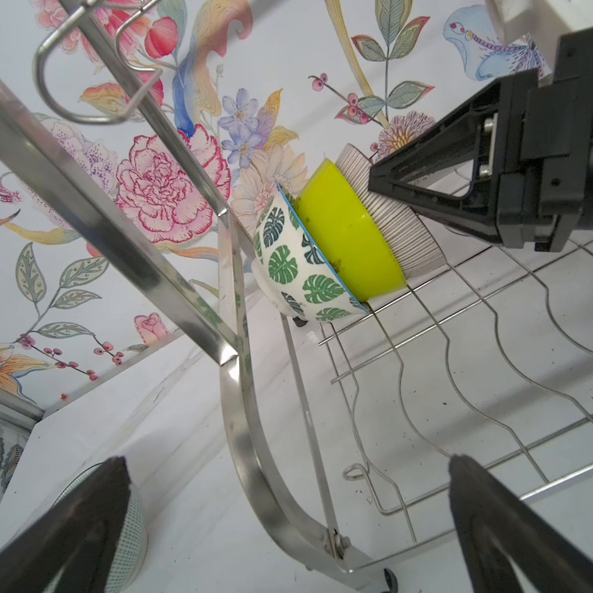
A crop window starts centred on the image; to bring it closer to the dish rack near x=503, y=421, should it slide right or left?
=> Right.
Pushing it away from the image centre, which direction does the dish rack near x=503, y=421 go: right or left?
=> Right.
